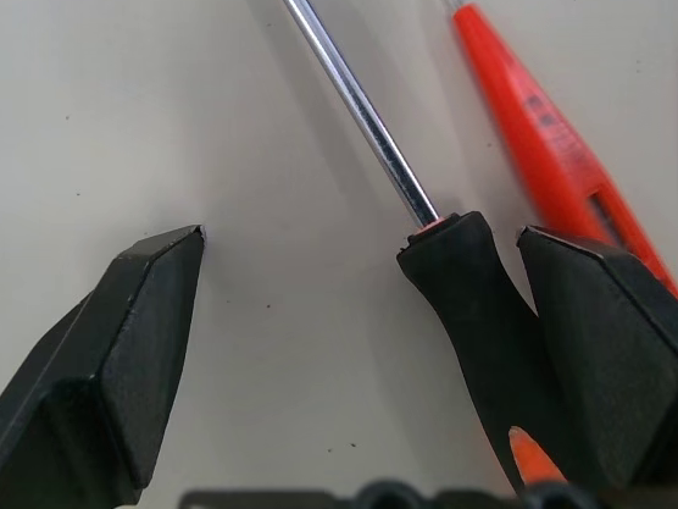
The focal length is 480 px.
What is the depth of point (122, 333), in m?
0.063
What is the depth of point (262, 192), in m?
0.108
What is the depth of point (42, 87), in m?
0.109
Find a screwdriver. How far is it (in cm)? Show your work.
Location: (574, 194)
Edges: (511, 156), (566, 121)
Span in pixels = sqrt((566 - 511)**2 + (156 - 121)**2) = 65 px
True span ~ 1.4 cm
Depth = focal length * true span / span in pixels = 480 * 1.4 / 65 = 10.3 cm
